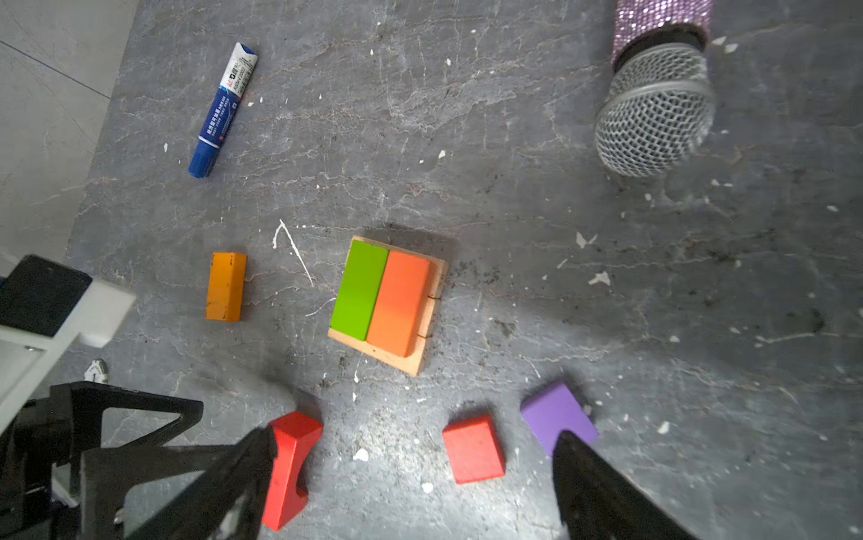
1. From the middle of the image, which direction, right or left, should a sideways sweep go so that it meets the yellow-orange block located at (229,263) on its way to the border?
Left.
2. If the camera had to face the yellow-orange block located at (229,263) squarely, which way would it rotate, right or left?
Left.
